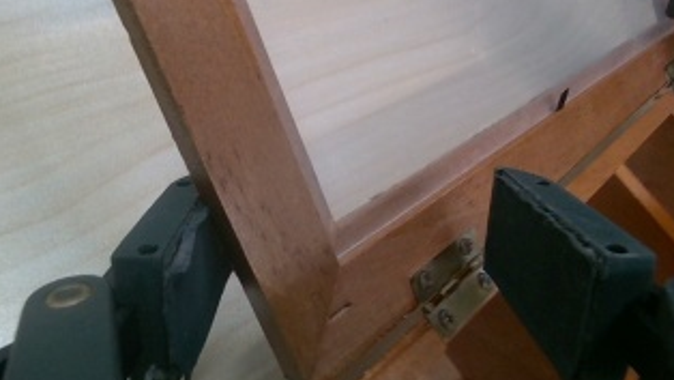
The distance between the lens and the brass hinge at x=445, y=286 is 9 cm.
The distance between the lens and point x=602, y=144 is 16 cm.
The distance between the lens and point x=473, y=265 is 10 cm.
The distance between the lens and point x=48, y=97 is 14 cm.
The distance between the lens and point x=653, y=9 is 21 cm.
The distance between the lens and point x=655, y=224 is 15 cm.
